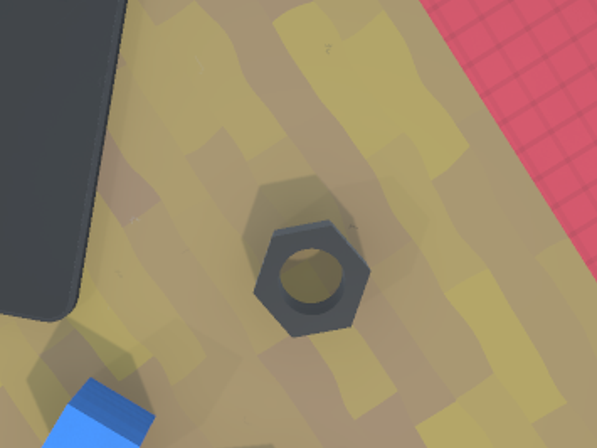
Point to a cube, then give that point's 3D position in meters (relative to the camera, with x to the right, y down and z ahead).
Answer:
(91, 445), at (-0.075, 0.080, 0.278)

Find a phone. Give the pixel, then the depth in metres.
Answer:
(9, 110), 0.286 metres

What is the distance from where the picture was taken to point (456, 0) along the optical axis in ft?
0.954

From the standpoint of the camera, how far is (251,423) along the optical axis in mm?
309

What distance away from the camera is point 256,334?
0.305 metres

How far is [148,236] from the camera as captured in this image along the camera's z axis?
0.986 feet

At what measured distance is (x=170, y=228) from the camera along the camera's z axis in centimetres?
30.0

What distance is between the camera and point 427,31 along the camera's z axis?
291 millimetres

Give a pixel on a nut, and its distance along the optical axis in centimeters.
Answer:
[327, 309], 28.7 centimeters

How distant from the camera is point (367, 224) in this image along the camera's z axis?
11.82 inches
